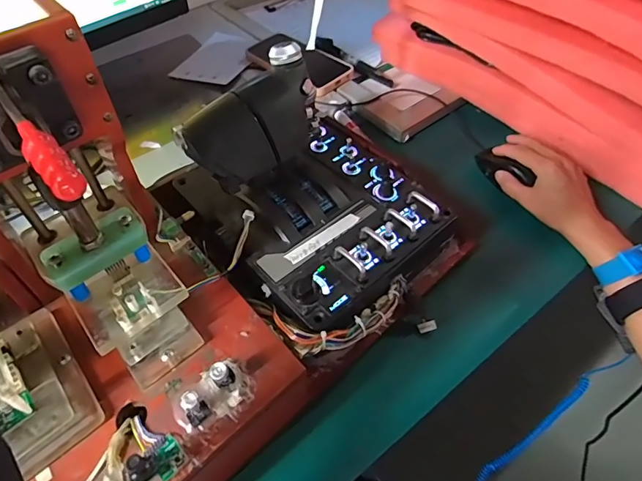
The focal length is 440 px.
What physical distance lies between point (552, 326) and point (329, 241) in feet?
1.74

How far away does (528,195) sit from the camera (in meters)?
0.47

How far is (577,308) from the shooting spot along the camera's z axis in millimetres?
706

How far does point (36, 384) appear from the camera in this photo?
28.6 centimetres

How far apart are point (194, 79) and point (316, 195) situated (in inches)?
13.67

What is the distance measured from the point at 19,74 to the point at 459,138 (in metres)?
0.50

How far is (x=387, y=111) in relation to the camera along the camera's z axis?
0.58 meters

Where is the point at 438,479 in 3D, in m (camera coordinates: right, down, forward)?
(0.224, 0.459, 0.917)

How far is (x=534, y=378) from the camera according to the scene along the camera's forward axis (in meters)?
0.81

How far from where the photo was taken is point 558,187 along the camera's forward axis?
452mm

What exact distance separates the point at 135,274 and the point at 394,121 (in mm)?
385

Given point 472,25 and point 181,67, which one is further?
point 181,67

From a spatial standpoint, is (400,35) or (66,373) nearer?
(66,373)

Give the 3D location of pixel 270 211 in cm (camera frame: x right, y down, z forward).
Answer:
(-4.8, -2.9, 39.9)

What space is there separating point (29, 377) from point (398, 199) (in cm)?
32.3

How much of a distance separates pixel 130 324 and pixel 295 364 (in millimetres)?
115

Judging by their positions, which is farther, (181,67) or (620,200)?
(181,67)

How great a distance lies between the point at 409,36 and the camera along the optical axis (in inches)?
23.68

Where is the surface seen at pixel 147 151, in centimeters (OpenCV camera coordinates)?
(-22.2, -11.4, 53.6)

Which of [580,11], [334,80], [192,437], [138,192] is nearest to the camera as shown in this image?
[192,437]

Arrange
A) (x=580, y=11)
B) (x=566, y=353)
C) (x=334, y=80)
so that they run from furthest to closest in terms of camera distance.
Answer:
(x=566, y=353) → (x=334, y=80) → (x=580, y=11)

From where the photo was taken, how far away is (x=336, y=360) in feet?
1.25

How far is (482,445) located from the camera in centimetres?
88.9
